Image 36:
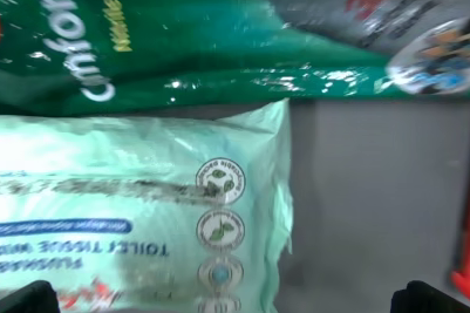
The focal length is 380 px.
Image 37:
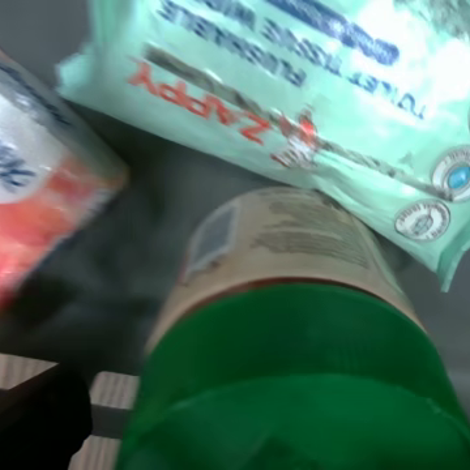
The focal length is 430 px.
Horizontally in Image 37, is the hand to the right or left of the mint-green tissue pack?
left

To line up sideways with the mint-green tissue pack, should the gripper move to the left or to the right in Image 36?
left

